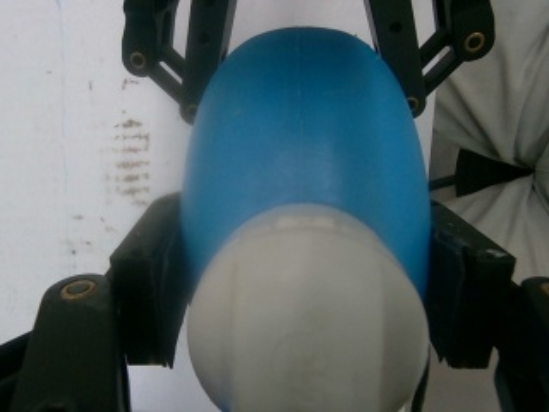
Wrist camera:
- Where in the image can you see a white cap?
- (x=307, y=316)
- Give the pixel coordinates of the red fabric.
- I can't spot any red fabric.
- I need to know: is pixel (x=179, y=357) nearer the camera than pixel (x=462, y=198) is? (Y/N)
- Y
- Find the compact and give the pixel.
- No compact in view, so I can't say.
